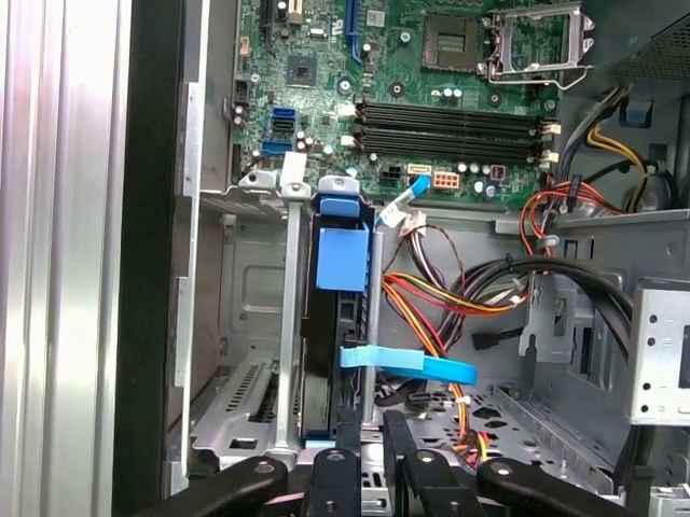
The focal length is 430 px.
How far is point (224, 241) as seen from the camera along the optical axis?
0.332 meters

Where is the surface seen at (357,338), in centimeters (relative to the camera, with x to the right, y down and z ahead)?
(0.5, 3.3, 18.8)

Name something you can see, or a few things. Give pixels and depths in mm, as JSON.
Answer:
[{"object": "disk", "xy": [340, 323], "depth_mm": 187}]

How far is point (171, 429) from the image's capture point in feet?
0.561

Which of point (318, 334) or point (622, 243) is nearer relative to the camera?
point (318, 334)

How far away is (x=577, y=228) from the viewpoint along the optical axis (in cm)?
29.1

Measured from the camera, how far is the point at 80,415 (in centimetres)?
33.8

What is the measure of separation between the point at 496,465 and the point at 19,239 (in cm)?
37.2

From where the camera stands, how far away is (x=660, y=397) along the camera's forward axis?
0.615ft

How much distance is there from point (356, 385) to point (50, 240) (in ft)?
0.922

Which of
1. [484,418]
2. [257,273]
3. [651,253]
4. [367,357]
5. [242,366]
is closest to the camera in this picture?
[367,357]

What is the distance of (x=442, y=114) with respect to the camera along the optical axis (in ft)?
1.038

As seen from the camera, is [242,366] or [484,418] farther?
[242,366]

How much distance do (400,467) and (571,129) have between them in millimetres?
322

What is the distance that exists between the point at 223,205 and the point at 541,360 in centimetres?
23.2

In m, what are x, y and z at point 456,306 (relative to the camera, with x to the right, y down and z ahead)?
(0.070, 0.026, 0.267)

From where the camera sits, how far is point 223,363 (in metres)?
0.331

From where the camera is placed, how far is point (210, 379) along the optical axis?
0.285 metres
